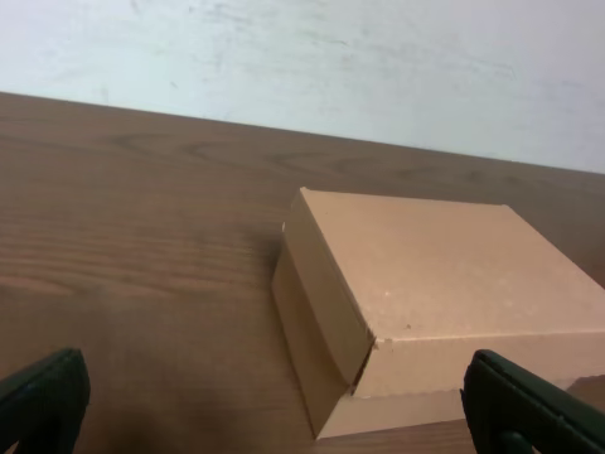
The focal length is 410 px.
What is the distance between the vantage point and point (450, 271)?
0.830 ft

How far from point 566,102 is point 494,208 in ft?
1.849

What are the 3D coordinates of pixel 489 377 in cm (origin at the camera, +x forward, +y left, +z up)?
(8.8, -3.9, -3.2)

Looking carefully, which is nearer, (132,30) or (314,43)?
(132,30)

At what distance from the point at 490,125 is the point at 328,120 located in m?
0.308

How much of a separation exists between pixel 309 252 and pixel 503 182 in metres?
0.556

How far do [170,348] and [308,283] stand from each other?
106 millimetres

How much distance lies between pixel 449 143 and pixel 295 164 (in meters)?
0.341

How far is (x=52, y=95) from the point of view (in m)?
0.526

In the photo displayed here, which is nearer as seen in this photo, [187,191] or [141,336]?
[141,336]

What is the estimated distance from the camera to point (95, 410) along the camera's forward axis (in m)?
0.226

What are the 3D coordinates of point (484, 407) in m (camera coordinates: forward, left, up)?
(0.090, -0.039, -0.039)

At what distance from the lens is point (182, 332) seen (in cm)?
28.6

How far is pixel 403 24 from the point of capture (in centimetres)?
60.2

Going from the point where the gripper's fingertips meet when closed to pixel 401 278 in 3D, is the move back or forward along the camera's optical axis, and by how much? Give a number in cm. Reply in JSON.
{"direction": "forward", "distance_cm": 14.0}

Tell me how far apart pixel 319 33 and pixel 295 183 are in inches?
9.05

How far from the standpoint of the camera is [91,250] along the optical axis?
1.062ft

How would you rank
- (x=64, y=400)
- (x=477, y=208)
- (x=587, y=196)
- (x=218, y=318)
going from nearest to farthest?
(x=64, y=400), (x=218, y=318), (x=477, y=208), (x=587, y=196)

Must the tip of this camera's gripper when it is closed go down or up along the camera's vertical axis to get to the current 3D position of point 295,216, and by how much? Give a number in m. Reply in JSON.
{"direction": "up", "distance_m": 0.041}

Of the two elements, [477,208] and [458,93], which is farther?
[458,93]

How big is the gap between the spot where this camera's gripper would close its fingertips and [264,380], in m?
0.194

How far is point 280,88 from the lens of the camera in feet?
1.989

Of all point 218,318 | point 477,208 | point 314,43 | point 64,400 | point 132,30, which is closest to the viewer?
point 64,400

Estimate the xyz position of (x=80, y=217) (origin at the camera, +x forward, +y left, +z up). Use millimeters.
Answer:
(352, 200, 8)

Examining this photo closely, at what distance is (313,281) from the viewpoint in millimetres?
255

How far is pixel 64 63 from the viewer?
0.509m

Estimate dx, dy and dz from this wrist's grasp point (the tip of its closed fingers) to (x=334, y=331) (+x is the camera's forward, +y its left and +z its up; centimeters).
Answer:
(13.1, -2.5, -2.3)
